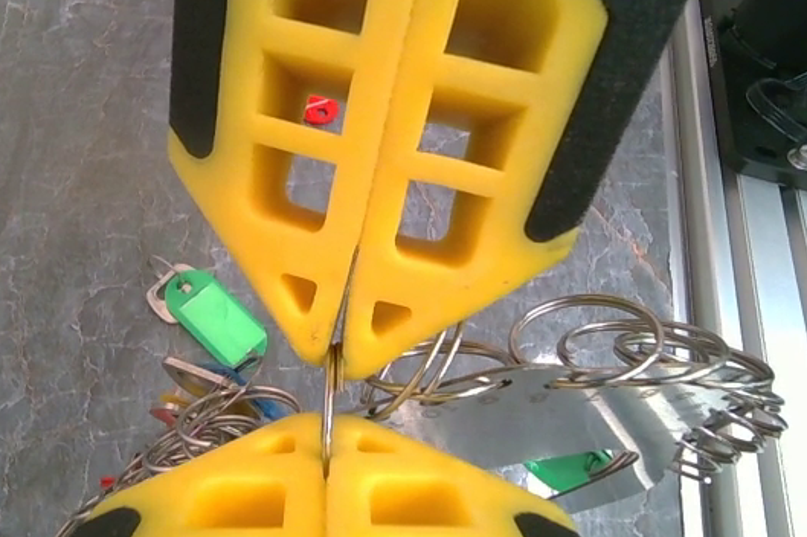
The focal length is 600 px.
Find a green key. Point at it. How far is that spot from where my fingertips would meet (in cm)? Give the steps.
Where the fingertips would meet: at (325, 444), depth ~ 9.4 cm
Green key: at (211, 319), depth ~ 23.7 cm
Forward = object depth - fingertip depth = 23.7 - 9.4 = 14.3 cm
Right of the fingertips ~ -4.3 cm
Down from the fingertips ~ 0.4 cm
Straight-line distance = sqrt(forward**2 + right**2 + down**2) = sqrt(14.3**2 + (-4.3)**2 + 0.4**2) = 14.9 cm
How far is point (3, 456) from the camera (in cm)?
20.8
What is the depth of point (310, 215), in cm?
8.0
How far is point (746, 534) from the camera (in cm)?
21.8
